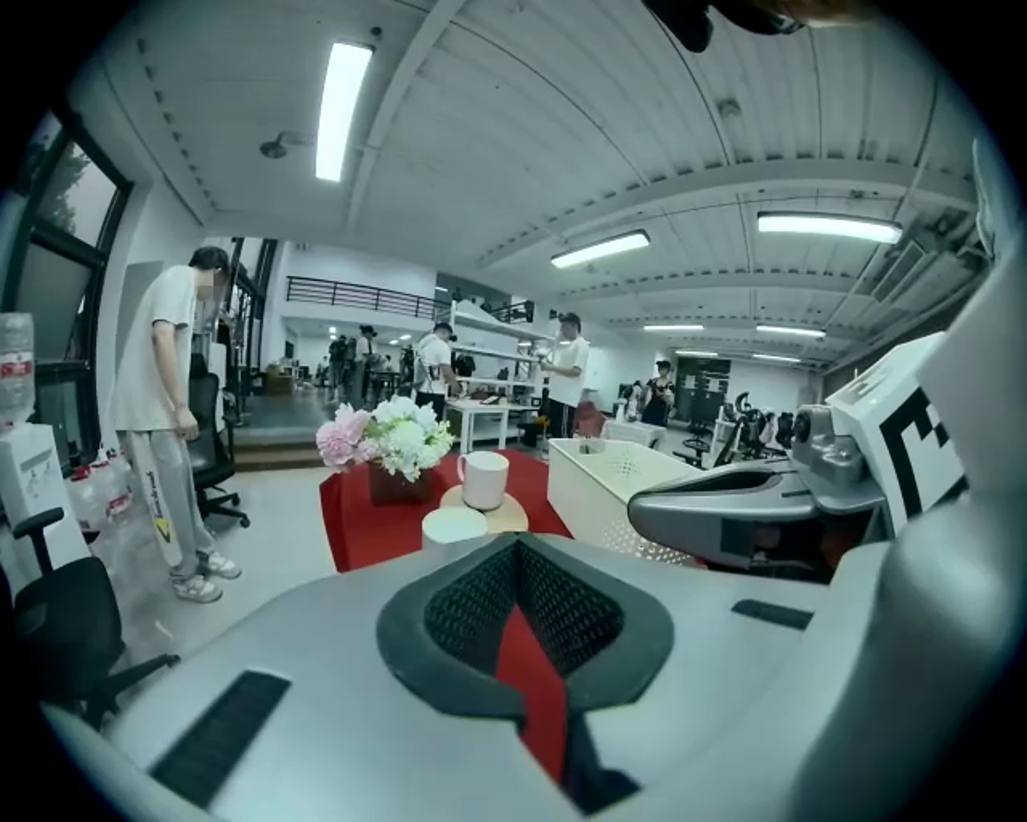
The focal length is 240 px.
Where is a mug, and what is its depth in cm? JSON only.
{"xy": [483, 477], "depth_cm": 42.9}
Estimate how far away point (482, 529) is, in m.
0.277
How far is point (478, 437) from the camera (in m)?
3.366
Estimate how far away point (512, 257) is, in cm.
293.1
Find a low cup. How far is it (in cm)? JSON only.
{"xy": [453, 525], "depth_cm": 27.4}
